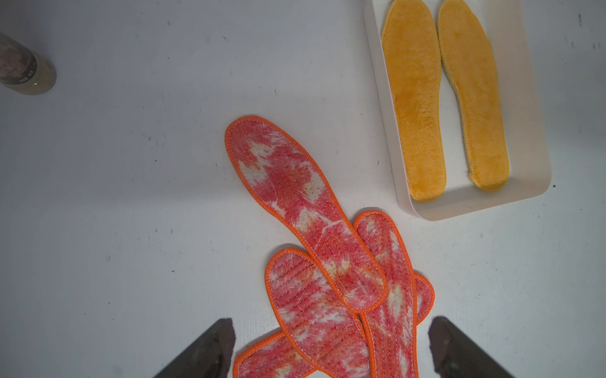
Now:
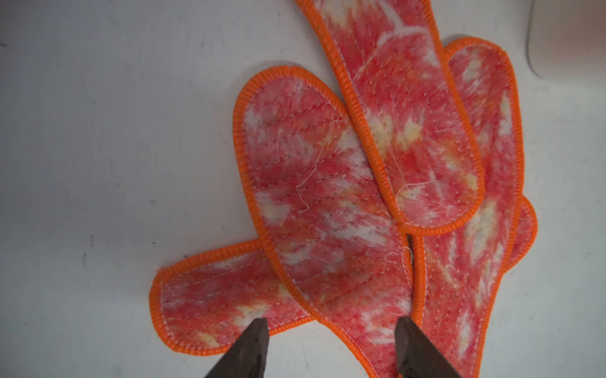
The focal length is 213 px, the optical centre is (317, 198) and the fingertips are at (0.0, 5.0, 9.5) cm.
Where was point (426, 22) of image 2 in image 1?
[342, 217]
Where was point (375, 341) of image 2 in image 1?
[353, 376]
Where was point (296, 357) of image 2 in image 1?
out of view
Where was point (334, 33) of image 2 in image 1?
[302, 234]
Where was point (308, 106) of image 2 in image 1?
[296, 263]
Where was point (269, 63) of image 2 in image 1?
[276, 248]
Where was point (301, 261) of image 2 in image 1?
[304, 338]
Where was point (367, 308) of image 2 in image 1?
[343, 357]
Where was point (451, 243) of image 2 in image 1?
[380, 311]
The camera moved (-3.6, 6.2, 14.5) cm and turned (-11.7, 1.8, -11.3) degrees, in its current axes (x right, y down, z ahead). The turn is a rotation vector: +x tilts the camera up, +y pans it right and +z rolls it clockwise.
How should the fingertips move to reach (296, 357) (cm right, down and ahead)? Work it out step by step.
Match in image 1: out of view, so can't triangulate
Depth by eye ≈ 15.2 cm
Right of the camera ≈ -1.5 cm
Down from the camera ≈ 10.6 cm
From the fingertips = (right, down, depth) - fingertips = (-1.5, 10.6, 15.2) - (0.0, 5.0, 9.5) = (-1.5, 5.6, 5.7) cm
Would closing now pinch that exact spot? no
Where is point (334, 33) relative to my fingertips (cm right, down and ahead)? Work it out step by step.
Match in image 1: (302, 234)
Lens distortion: small, but non-square pixels can throw off triangulation
Depth by eye ≈ 10.9 cm
Right of the camera ≈ 0.9 cm
Down from the camera ≈ -8.0 cm
From the fingertips = (right, down, depth) - fingertips = (0.9, -8.0, 10.9) - (0.0, 5.0, 9.5) = (0.9, -13.0, 1.4) cm
Would closing now pinch that exact spot? no
